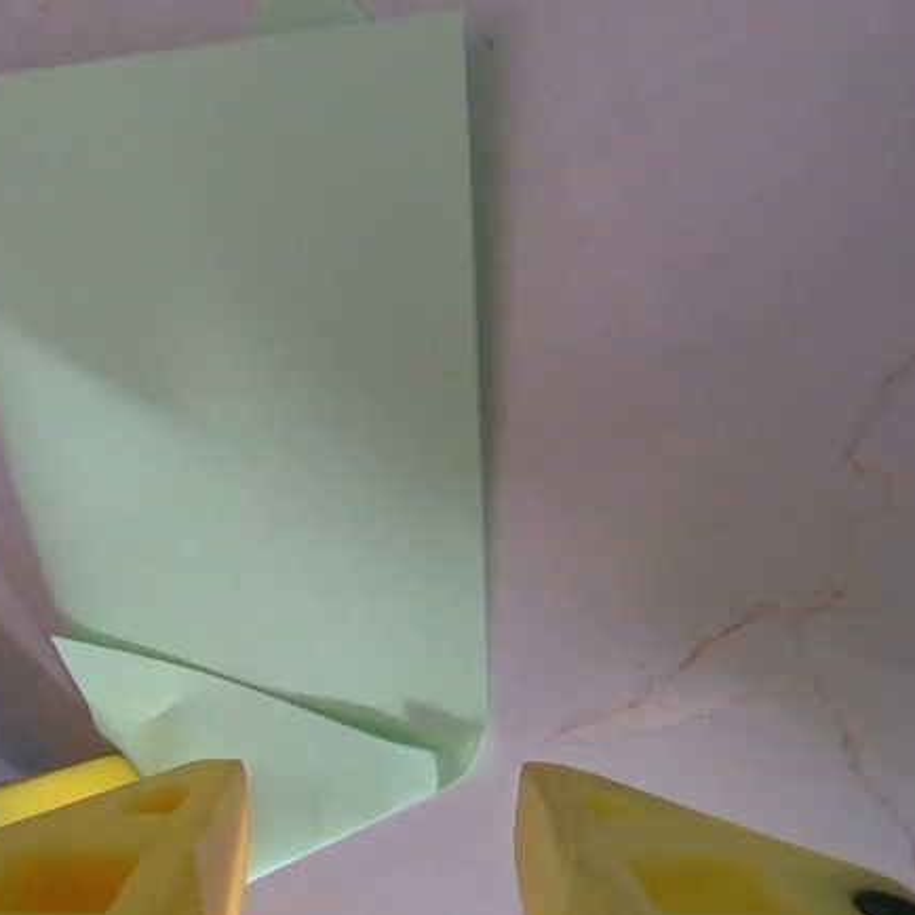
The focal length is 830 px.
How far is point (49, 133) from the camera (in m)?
0.131
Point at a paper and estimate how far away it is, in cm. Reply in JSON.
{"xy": [209, 247], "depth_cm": 12.2}
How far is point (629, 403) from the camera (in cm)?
9.6
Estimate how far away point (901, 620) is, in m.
0.088
